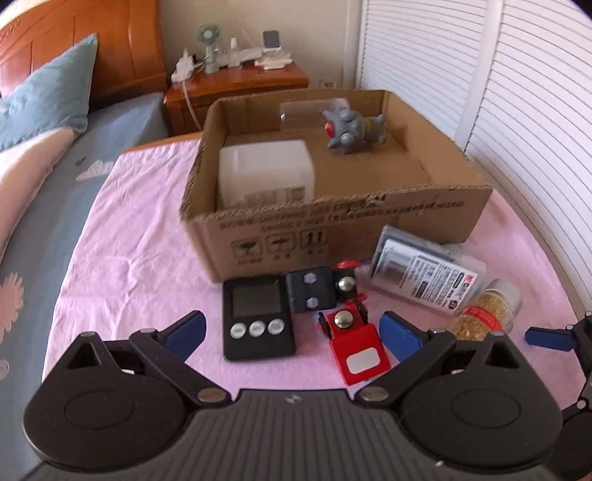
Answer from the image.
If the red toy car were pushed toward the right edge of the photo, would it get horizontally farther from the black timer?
Yes

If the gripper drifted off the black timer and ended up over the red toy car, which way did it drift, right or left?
Right

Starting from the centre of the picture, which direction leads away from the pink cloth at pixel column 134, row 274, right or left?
Right

